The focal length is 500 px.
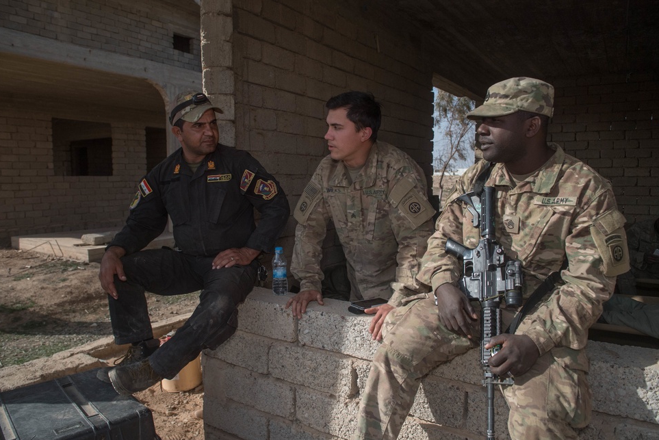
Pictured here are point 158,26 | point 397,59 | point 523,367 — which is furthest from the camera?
point 158,26

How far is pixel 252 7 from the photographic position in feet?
11.6

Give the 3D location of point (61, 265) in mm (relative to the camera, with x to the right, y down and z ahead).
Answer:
(-4175, 715, 7875)

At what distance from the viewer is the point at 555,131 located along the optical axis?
8.39 metres

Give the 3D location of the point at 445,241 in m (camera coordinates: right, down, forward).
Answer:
(0.55, 0.10, 2.39)

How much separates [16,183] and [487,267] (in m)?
10.7

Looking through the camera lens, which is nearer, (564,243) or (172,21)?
(564,243)

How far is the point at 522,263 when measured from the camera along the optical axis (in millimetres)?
2081

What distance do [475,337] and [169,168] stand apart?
217 cm

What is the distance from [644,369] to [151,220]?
2845 millimetres

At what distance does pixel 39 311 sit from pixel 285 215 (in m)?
4.26

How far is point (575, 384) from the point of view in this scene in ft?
5.99

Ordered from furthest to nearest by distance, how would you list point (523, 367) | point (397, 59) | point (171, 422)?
point (397, 59), point (171, 422), point (523, 367)

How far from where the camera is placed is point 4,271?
7.61 m

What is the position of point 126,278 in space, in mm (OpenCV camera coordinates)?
(-1208, 351, 3015)

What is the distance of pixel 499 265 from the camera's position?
2.03 metres

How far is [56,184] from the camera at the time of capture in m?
10.8

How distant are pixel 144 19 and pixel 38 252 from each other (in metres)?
4.59

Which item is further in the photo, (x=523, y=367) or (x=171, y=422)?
(x=171, y=422)

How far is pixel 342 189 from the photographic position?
3247mm

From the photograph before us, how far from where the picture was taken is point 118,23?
884 cm

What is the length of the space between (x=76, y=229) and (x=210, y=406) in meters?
9.34

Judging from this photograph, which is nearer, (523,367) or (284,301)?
(523,367)
